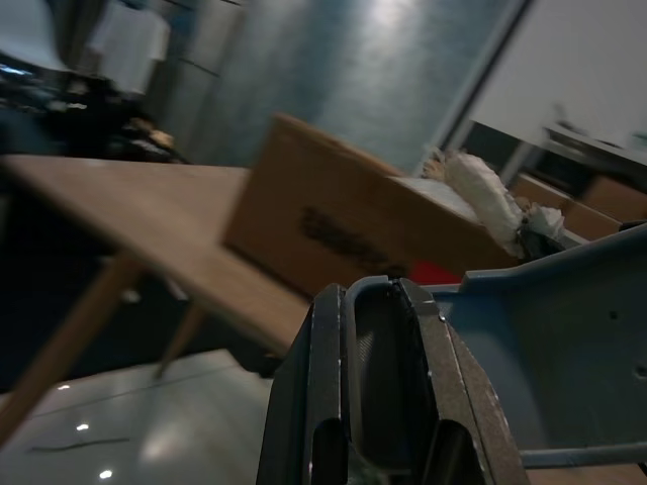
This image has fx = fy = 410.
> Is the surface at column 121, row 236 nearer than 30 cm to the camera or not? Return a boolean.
false
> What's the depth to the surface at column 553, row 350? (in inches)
4.6 in
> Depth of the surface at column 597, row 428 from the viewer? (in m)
0.101 m
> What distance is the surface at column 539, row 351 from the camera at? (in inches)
4.7 in
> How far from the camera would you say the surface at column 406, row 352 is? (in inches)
3.4 in
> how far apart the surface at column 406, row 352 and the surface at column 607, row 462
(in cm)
5.4 cm
